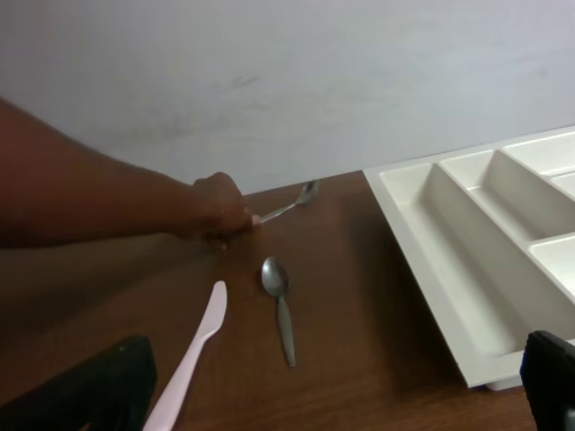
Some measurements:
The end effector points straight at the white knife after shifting thirteen centimetres to the left and nineteen centimetres down.
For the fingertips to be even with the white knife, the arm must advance thirteen centimetres.
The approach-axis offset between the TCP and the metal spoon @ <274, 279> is twenty-six centimetres.
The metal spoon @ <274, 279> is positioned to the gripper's left.
